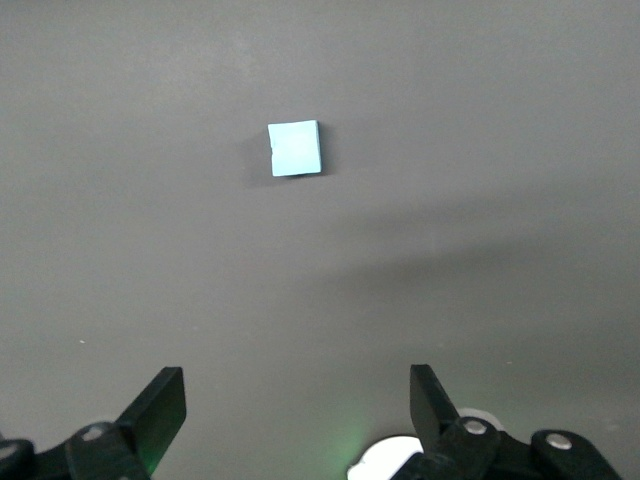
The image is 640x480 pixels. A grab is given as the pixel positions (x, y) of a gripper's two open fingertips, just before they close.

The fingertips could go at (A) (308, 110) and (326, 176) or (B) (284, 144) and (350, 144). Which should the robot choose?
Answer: A

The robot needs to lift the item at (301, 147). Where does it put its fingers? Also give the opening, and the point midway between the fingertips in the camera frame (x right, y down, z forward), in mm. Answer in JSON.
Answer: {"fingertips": [[265, 150], [326, 144]], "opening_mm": 79, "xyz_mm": [-34, -123, 494]}

